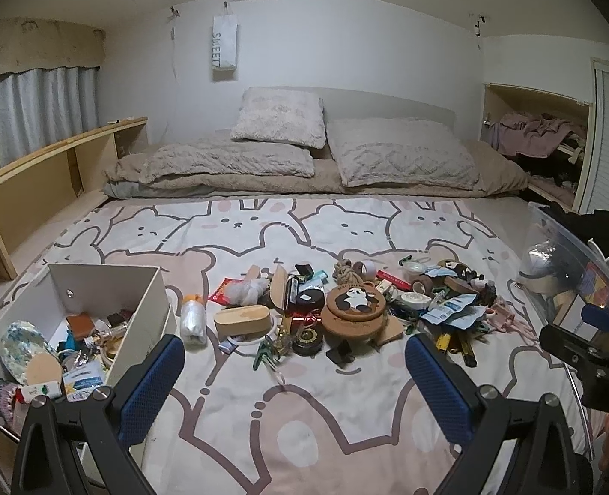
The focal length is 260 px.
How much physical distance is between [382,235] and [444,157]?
0.615 m

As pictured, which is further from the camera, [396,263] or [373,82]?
[373,82]

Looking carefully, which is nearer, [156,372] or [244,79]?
[156,372]

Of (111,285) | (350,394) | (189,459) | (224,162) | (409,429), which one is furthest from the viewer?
(224,162)

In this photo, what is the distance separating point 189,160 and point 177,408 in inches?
33.09

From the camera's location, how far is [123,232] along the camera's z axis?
646 mm

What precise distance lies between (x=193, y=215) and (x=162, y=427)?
2.084 ft

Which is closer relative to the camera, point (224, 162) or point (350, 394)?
point (350, 394)

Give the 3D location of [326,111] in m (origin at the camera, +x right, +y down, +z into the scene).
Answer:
(0.119, -0.689, 1.199)

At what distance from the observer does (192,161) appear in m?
0.863

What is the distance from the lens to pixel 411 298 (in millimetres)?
446

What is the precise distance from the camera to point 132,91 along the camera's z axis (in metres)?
0.998

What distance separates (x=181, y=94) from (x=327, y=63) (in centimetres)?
75.1

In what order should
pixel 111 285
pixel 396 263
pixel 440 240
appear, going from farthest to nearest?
pixel 440 240, pixel 396 263, pixel 111 285

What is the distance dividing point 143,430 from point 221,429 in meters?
0.240

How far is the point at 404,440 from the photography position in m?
0.232

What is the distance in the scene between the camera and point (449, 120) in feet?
4.110

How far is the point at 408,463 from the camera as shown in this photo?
204mm

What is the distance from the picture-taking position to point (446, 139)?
1043mm

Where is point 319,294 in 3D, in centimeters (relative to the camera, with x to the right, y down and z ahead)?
(2.5, 7.8, 43.0)

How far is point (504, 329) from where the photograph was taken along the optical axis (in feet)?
1.214

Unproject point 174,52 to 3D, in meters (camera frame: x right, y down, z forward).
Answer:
(-0.641, -1.004, 0.935)

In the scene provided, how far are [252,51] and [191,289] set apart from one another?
1167 millimetres
